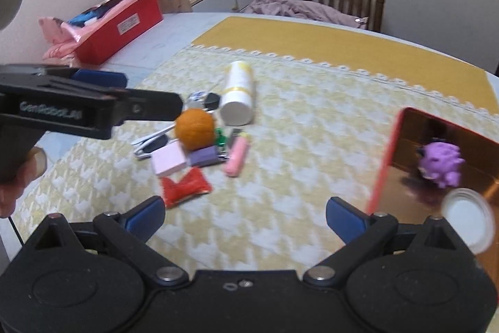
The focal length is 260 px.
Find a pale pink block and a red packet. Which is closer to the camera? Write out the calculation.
Pale pink block: pixel (168, 163), depth ≈ 31.0 cm
Red packet: pixel (185, 187), depth ≈ 27.8 cm
Compare the depths: 27.8 < 31.0
Answer: red packet
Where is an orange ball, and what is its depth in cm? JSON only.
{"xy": [195, 130], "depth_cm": 30.0}
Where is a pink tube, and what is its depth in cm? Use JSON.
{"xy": [237, 157], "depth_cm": 29.8}
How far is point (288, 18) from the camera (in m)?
0.587
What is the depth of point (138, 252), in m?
0.063
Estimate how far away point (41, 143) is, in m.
0.410
